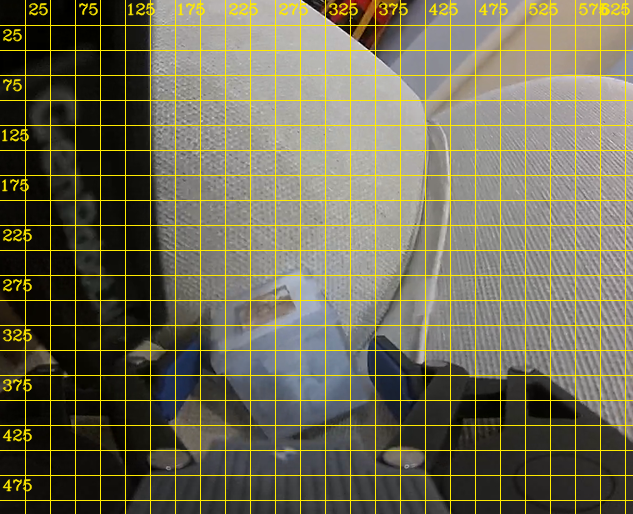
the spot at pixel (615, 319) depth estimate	11 centimetres.
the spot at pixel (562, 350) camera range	11 centimetres.
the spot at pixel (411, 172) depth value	25 centimetres.
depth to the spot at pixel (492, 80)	144 centimetres.
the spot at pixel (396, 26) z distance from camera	172 centimetres.
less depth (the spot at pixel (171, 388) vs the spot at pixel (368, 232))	The spot at pixel (171, 388).
